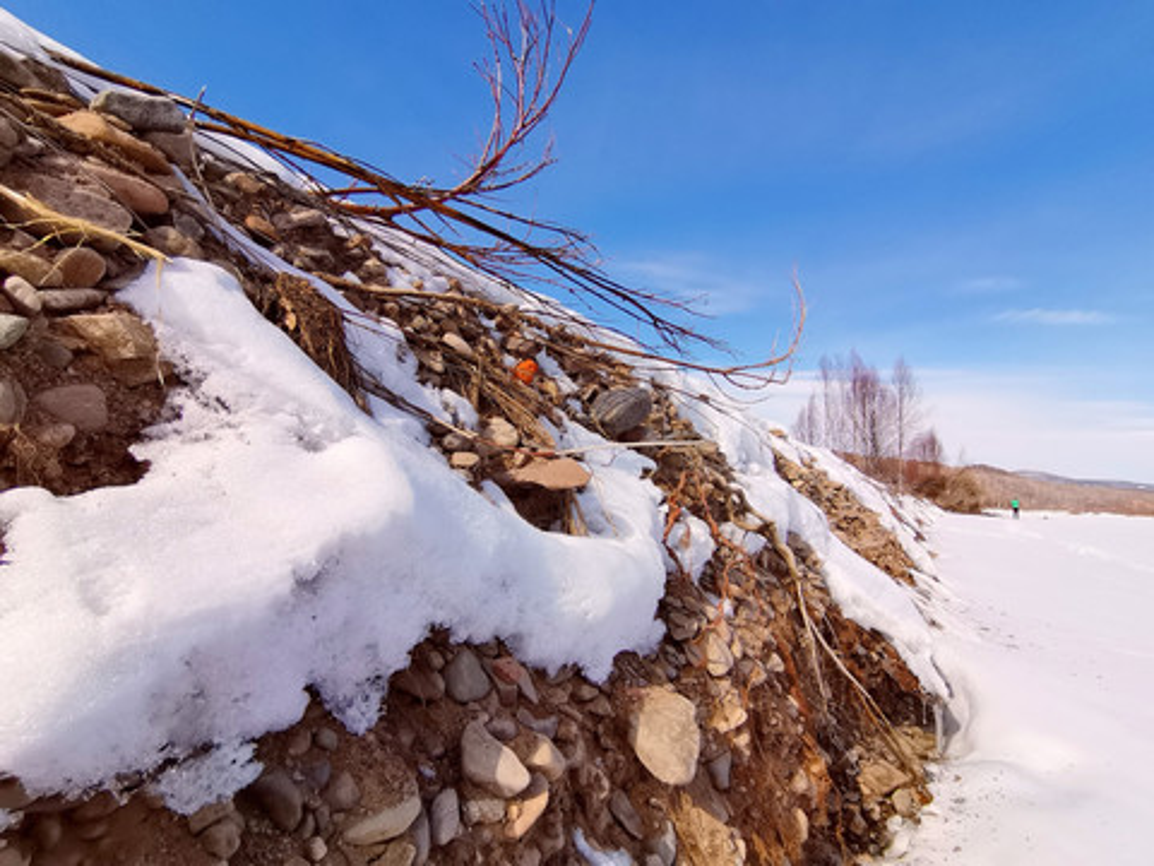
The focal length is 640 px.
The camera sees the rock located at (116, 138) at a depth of 70.6 centimeters.
